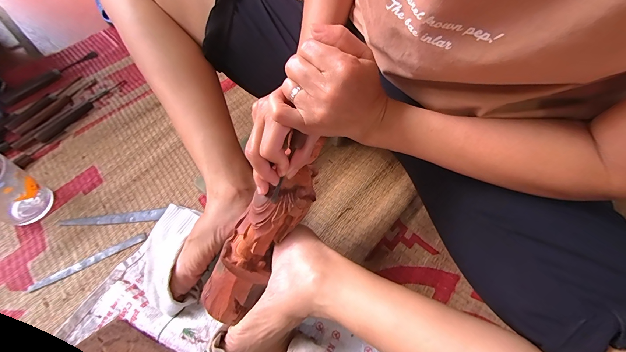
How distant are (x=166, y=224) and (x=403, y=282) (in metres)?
0.38

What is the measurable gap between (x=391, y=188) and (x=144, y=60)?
42.9cm

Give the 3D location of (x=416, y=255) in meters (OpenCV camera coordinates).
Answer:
(0.165, 0.127, 0.449)

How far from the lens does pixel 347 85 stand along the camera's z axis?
0.23 metres

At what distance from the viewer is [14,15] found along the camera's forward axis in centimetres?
73.1

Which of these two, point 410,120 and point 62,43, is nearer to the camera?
point 410,120

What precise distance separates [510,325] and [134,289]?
47.4cm

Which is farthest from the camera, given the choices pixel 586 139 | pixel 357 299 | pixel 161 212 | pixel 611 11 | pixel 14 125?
pixel 14 125

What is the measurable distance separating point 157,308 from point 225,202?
17.7cm

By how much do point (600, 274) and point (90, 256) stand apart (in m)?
0.61

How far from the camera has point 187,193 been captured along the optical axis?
49.6 centimetres

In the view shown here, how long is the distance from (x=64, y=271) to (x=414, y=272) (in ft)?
1.75

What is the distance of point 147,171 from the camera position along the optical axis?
51.5 cm

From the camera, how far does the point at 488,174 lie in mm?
267

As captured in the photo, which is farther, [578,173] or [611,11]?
[578,173]

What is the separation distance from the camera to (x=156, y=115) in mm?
579

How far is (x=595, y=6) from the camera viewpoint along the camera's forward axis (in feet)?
0.46

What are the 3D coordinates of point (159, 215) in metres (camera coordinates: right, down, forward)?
(-0.260, 0.067, 0.476)

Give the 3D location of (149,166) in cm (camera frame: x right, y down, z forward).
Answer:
(-30.2, -1.8, 52.0)

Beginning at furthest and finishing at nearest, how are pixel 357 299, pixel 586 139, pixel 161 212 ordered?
pixel 161 212
pixel 357 299
pixel 586 139

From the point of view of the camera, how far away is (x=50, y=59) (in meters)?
0.65

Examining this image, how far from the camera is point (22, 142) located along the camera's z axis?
1.709 ft

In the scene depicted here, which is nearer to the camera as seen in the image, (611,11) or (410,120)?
(611,11)
